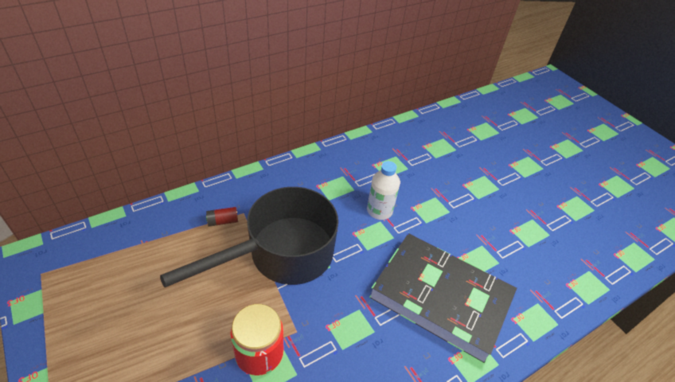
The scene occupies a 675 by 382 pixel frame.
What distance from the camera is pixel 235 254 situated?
2.605ft

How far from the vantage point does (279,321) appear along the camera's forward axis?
2.344ft

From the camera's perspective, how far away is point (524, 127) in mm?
1271

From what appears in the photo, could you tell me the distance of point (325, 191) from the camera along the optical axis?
1.05 metres

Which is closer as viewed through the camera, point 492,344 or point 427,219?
point 492,344

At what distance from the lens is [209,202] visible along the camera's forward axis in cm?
100.1

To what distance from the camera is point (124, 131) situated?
110.4 cm

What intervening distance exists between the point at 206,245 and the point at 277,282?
0.550 feet

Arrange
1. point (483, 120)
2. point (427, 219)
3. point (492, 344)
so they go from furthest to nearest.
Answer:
point (483, 120) → point (427, 219) → point (492, 344)

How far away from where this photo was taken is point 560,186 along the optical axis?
1119 mm

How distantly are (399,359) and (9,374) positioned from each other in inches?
24.65

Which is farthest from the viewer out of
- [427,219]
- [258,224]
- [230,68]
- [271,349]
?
[230,68]

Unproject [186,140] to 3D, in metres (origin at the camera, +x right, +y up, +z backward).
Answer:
(-0.397, 0.133, -1.216)

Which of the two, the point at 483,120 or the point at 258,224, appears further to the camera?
the point at 483,120

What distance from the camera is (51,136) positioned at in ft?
3.34

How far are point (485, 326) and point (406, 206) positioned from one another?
1.059 feet

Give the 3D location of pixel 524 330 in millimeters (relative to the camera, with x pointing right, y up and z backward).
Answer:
(342, -256, -846)

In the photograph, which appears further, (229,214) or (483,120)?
(483,120)

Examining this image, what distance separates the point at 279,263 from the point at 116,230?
36.4 cm

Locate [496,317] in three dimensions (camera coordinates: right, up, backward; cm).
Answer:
(28.3, -22.5, -82.2)

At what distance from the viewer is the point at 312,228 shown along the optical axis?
96.6 centimetres

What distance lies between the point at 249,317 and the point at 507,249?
0.56 metres

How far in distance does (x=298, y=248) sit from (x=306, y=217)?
3.04 inches
